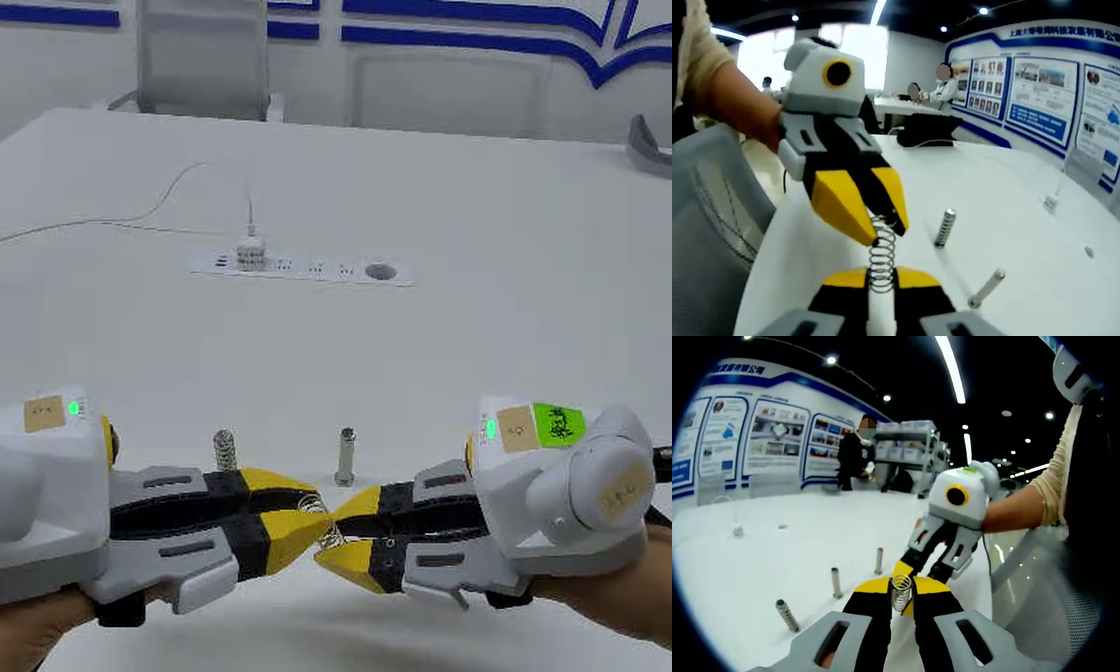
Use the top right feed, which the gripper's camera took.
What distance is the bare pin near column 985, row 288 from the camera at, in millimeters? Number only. 138
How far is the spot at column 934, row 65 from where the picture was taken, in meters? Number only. 4.302
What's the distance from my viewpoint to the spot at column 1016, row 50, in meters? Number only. 1.970
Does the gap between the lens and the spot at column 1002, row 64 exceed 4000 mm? No
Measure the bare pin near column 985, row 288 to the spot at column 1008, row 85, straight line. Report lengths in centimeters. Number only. 307.1
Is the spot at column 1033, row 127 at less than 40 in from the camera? No
